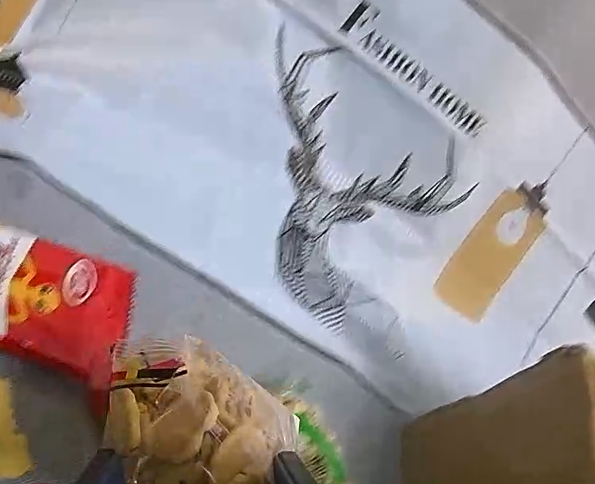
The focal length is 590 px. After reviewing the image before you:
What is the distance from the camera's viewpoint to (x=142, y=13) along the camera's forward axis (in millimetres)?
363

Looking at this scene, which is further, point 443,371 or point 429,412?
point 443,371

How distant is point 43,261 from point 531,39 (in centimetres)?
38.4

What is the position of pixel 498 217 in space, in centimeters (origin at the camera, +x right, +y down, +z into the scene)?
(16.9, -2.4, 47.7)

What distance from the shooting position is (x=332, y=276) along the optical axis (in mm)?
413

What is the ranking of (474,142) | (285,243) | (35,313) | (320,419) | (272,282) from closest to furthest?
(35,313) < (320,419) < (272,282) < (285,243) < (474,142)

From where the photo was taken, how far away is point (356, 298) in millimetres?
415

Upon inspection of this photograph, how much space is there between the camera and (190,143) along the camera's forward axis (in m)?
0.39

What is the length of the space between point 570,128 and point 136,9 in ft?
1.15

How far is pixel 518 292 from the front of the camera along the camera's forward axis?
20.01 inches

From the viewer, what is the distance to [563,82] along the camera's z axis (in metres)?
0.44

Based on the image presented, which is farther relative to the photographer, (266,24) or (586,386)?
(266,24)

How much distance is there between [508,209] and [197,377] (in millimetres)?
389

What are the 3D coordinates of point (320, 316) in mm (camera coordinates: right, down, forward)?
(15, 47, 372)

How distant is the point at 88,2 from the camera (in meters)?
0.35

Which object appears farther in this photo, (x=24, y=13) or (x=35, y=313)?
(x=24, y=13)

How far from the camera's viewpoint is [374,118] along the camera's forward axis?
43.0 centimetres

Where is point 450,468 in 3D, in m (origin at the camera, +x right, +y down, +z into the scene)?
(0.094, 0.129, 0.323)

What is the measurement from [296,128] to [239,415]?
0.30m

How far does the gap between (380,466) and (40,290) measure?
0.729ft

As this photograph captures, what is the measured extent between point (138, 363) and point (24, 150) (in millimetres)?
187

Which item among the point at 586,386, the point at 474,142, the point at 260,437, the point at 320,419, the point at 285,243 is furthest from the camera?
the point at 474,142

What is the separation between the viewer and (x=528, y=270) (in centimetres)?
50.3
